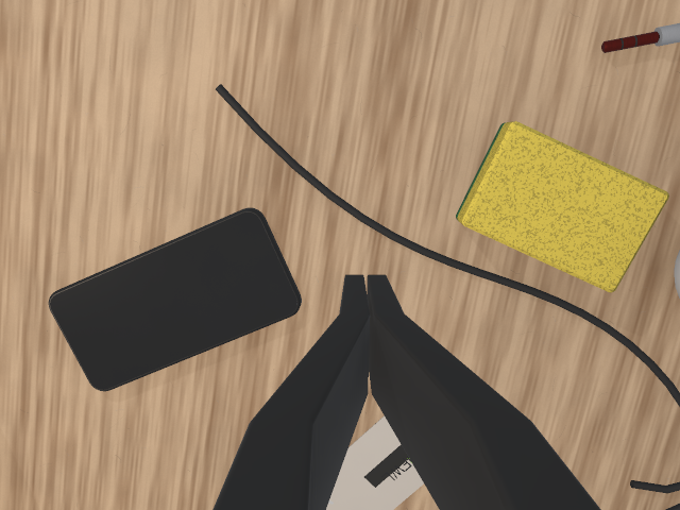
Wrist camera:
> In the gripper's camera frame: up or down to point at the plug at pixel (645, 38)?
up
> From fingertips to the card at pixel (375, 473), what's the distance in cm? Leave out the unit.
25.3
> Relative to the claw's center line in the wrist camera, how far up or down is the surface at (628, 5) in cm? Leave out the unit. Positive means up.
10.1
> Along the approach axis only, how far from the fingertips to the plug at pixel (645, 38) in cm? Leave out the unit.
18.1
